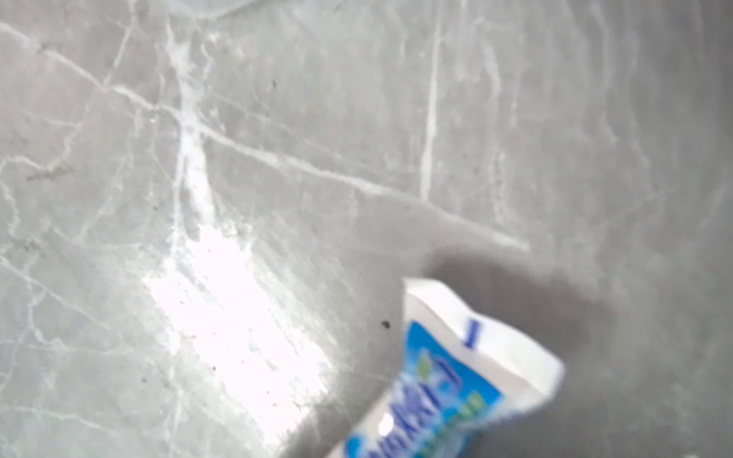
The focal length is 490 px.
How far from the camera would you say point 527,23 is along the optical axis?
0.091 metres

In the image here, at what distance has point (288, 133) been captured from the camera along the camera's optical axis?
0.099 meters

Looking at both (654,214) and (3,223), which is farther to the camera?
(3,223)

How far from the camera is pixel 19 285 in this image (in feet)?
0.364

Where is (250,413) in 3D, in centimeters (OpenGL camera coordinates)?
(-2.5, -3.8, -10.2)

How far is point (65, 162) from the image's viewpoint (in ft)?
0.353

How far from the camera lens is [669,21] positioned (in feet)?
0.286

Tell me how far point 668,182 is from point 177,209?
0.310 feet

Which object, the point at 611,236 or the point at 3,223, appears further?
the point at 3,223

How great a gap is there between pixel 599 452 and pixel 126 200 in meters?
0.107

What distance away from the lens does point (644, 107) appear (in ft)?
0.289

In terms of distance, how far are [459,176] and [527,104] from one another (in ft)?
0.054

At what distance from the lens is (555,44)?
9.0cm

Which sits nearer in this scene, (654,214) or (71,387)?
(654,214)

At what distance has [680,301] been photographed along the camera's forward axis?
0.289ft

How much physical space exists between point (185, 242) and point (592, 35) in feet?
0.285

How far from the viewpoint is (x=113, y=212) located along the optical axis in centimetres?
10.6

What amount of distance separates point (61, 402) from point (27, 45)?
0.078m

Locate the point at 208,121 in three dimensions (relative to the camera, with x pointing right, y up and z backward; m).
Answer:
(-0.034, 0.021, -0.101)

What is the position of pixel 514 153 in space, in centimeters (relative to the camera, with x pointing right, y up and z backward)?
(2.7, 1.3, -9.2)

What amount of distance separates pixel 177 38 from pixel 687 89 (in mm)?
96
